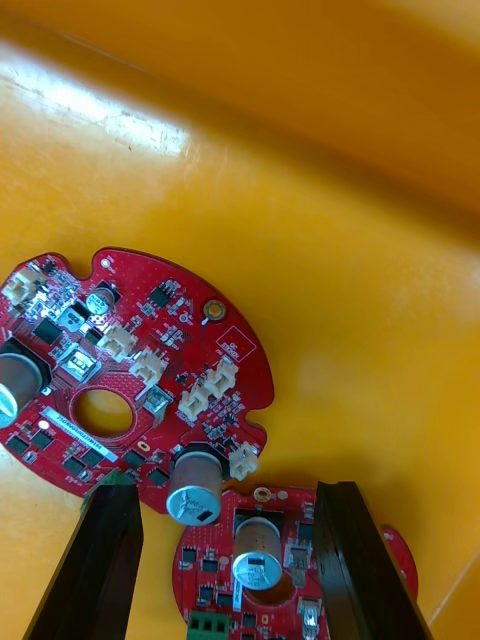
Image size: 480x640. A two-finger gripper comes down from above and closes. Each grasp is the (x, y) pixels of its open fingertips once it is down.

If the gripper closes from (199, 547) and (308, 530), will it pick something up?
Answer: Yes

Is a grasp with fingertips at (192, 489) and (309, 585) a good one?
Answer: No

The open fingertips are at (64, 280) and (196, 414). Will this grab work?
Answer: Yes

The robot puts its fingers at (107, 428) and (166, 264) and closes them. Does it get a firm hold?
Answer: No

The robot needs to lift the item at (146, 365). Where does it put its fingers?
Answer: [[71, 300], [188, 401]]

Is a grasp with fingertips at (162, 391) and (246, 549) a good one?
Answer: No

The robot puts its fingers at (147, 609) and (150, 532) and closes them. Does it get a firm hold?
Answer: No

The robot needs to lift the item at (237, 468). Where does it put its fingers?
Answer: [[167, 534], [240, 410]]

